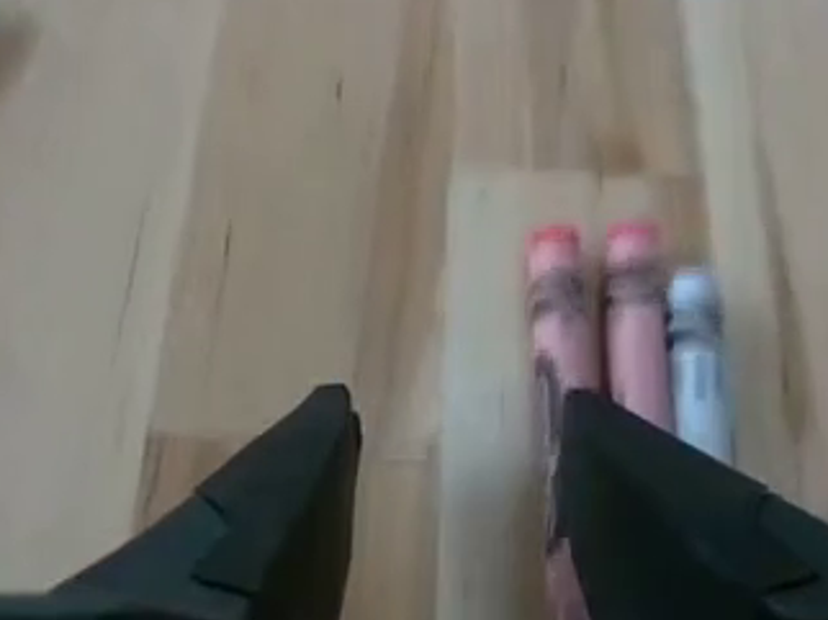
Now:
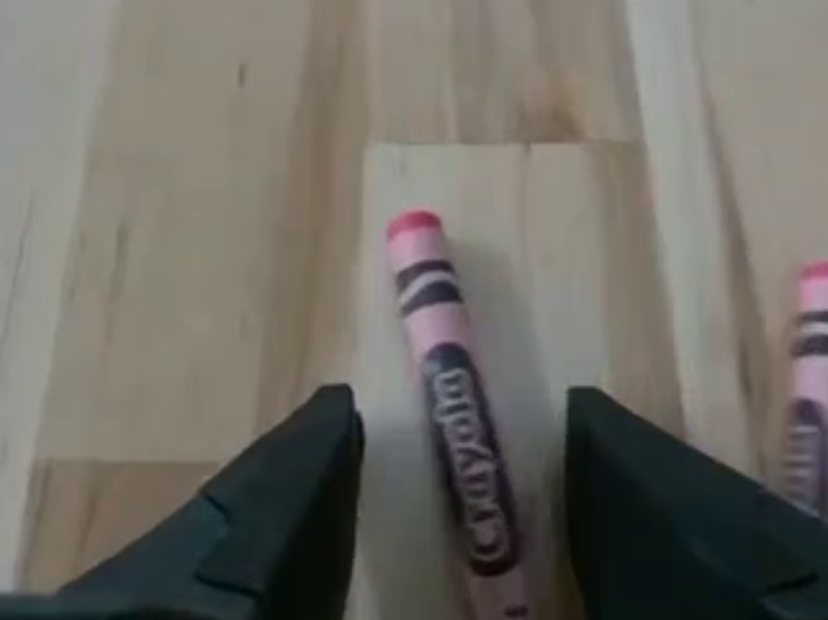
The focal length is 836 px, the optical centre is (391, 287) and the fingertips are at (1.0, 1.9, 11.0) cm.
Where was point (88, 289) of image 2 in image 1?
[197, 284]
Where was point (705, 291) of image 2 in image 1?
[754, 318]
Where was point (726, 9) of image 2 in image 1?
[780, 61]
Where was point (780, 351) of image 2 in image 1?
[818, 374]
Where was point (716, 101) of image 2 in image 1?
[766, 144]
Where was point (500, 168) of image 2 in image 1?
[573, 193]
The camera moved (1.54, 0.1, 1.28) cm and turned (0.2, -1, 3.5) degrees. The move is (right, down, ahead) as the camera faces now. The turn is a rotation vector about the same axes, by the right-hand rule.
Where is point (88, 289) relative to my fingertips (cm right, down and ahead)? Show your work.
Match in image 1: (197, 284)
Lens distortion: small
Corrected for the turn = (197, 284) rotated by (-0.2, 1, -3.5) degrees = (213, 298)
Disparity in x = 213 - 88 = 125 px
Pixels from centre = 213 - 391 = -178 px
Depth = (focal length * move right - pixels from centre * move ahead) / disparity = (836 * 1.54 - (-178) * 1.28) / 125 = (1287.44 - (-227.84)) / 125 = 1515.28 / 125 = 12.1 cm
Right of the camera = (x - centre x) * depth / focal length = (88 - 391) * 12.1 / 836 = -4.4 cm
Down from the camera = (y - centre y) * depth / focal length = (289 - 287) * 12.1 / 836 = 0.0 cm
Offset = (right, down, depth) - fingertips = (-4.4, 0.0, 12.1) - (1.0, 1.9, 11.0) = (-5.4, -1.9, 1.1) cm
Between the fingers? no
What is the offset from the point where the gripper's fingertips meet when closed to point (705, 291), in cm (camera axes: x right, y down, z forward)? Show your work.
Match in image 1: (754, 318)
Lens distortion: small
Corrected for the turn = (754, 318) rotated by (-0.2, 1, -3.5) degrees = (773, 298)
Disparity in x = 773 - 705 = 68 px
Pixels from centre = 773 - 391 = 382 px
Depth = (focal length * move right - pixels from centre * move ahead) / disparity = (836 * 1.54 - 382 * 1.28) / 68 = (1287.44 - 488.96) / 68 = 798.48 / 68 = 11.7 cm
Right of the camera = (x - centre x) * depth / focal length = (705 - 391) * 11.7 / 836 = 4.4 cm
Down from the camera = (y - centre y) * depth / focal length = (291 - 287) * 11.7 / 836 = 0.1 cm
Offset = (right, down, depth) - fingertips = (4.4, 0.1, 11.7) - (1.0, 1.9, 11.0) = (3.4, -1.8, 0.7) cm
Between the fingers? maybe
